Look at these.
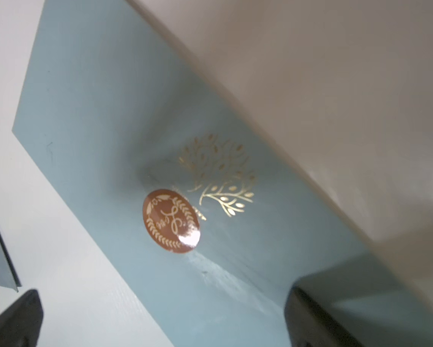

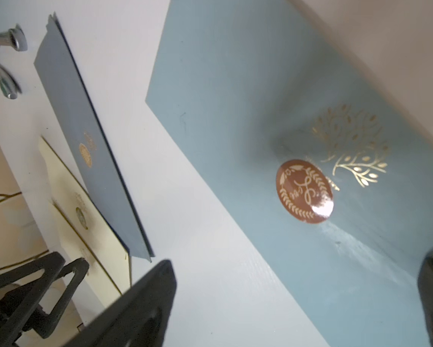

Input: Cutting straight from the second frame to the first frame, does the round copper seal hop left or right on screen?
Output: left
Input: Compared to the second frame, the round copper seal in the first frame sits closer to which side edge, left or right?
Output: left
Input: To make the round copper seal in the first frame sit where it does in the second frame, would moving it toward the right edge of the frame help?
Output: yes
